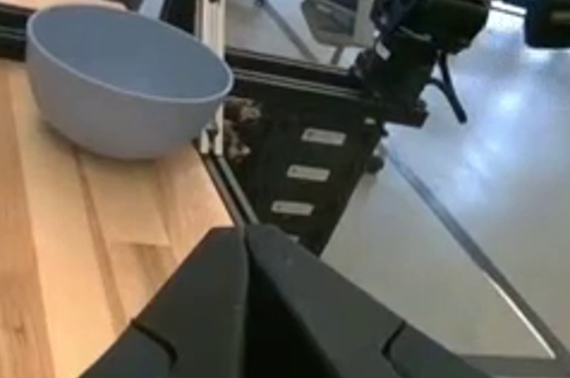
Please tell me the depth of the blue bowl @ (108, 99) as seen from the camera.
Options: 0.256m | 0.948m | 0.133m | 0.492m
-> 0.492m
Looking at the picture, what's the actual width of the blue bowl @ (108, 99)?
Options: 0.070m | 0.131m
-> 0.131m
